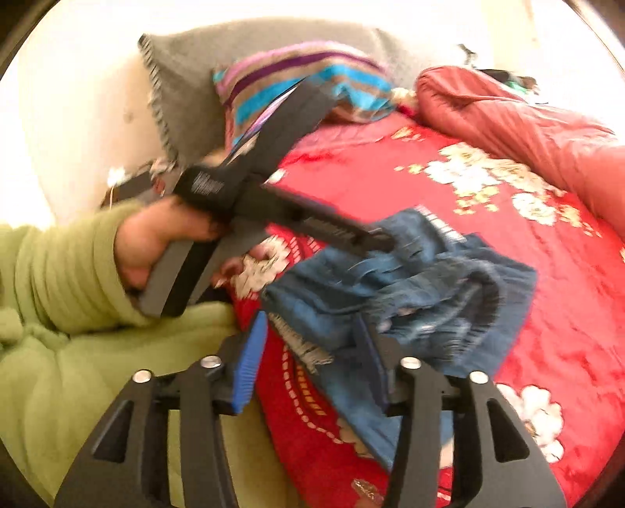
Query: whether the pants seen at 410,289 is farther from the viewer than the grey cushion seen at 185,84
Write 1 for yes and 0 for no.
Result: 0
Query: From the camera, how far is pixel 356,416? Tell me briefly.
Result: 131 millimeters, roughly.
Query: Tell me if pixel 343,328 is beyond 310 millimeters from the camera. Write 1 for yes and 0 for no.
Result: 0
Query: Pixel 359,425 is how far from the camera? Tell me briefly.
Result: Roughly 124 millimeters from the viewpoint.
